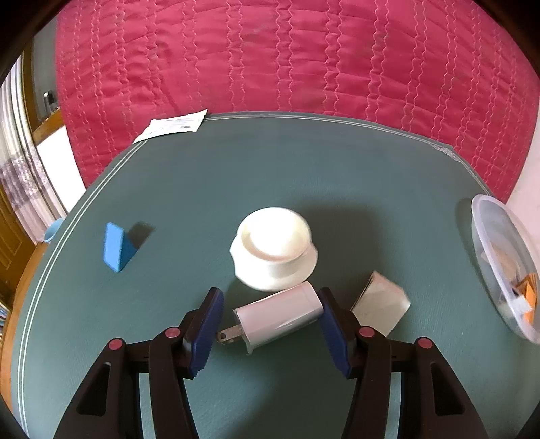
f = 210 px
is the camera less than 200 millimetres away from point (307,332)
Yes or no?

yes

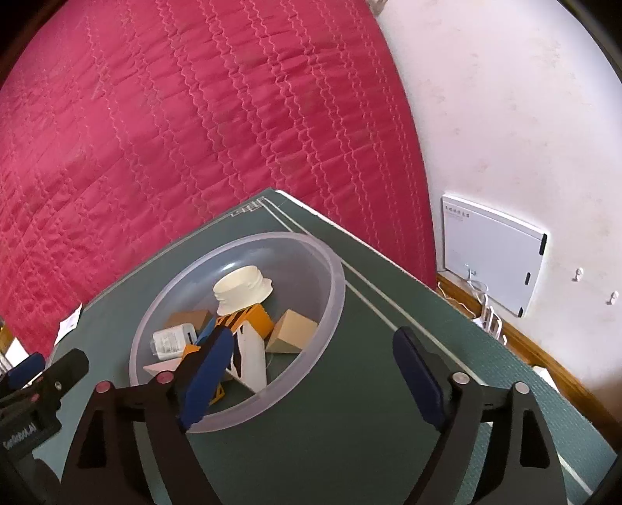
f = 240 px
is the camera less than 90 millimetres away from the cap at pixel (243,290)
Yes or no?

no

